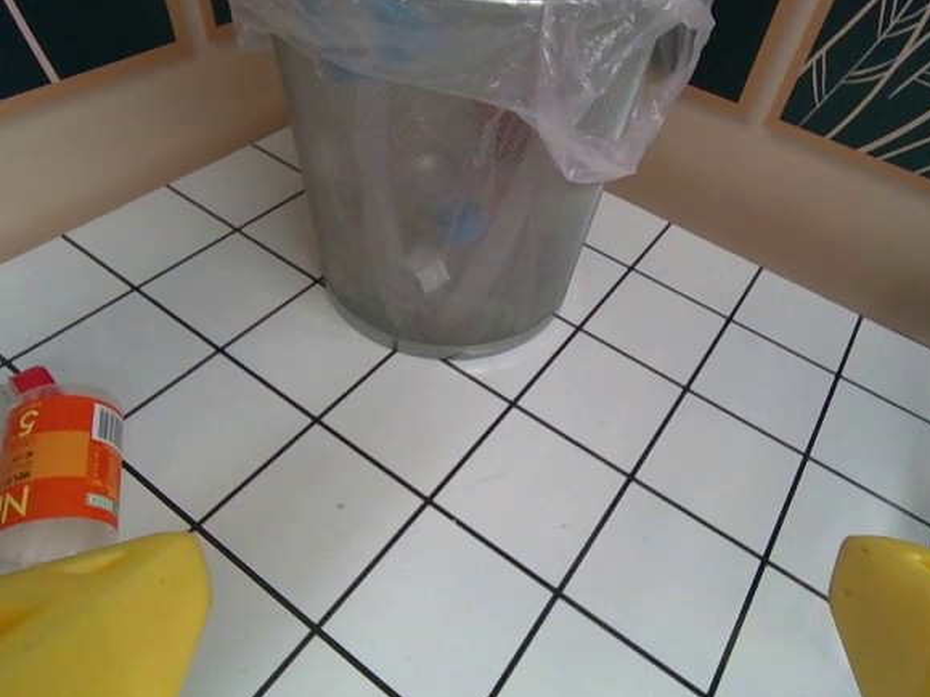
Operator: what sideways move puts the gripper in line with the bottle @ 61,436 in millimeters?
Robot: 250 to the left
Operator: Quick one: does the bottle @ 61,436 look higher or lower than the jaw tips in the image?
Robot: higher
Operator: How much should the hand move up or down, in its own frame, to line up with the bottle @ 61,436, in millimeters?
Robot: 132 down
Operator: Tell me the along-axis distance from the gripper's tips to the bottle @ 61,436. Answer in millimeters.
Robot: 216
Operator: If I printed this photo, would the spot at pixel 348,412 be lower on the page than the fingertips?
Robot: no
